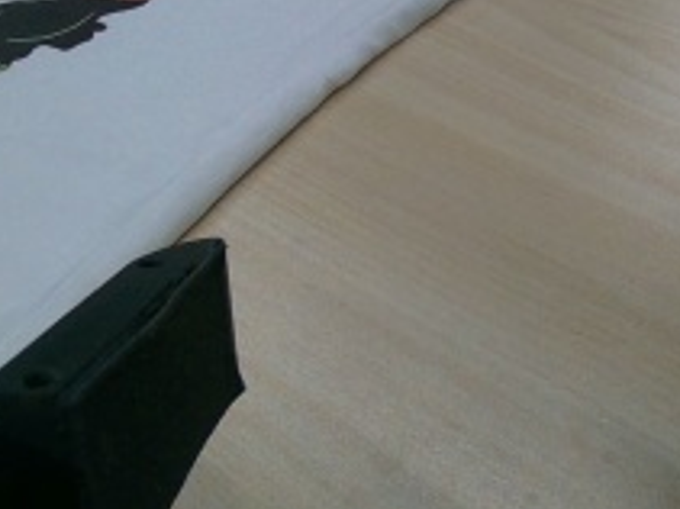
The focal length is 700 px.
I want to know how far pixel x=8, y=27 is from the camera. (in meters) 0.22
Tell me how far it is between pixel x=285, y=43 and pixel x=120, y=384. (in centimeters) 14
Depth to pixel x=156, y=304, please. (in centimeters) 8
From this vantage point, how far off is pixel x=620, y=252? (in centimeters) 14
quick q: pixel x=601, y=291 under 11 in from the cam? Yes
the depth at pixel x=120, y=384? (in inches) 3
